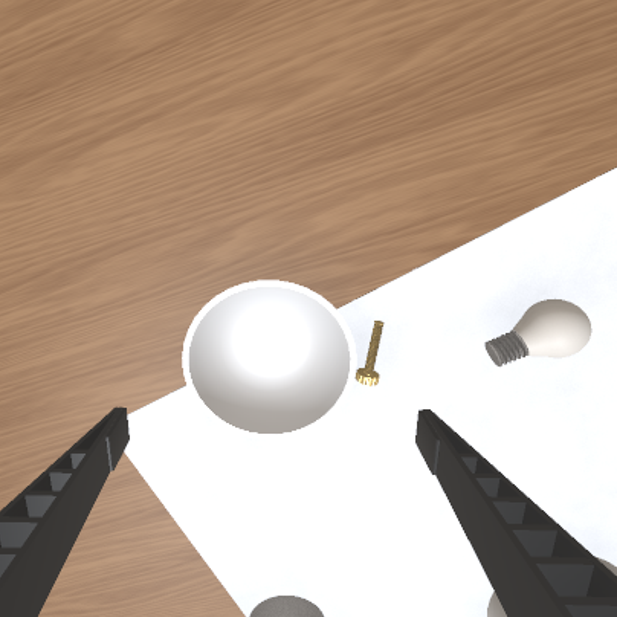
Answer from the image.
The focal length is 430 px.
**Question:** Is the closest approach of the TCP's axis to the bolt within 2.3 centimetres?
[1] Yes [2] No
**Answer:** 2

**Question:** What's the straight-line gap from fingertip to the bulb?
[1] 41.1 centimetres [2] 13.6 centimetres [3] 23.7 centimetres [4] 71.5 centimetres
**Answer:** 2

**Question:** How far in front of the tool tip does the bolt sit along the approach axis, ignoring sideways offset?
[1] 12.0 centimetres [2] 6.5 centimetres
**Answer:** 2

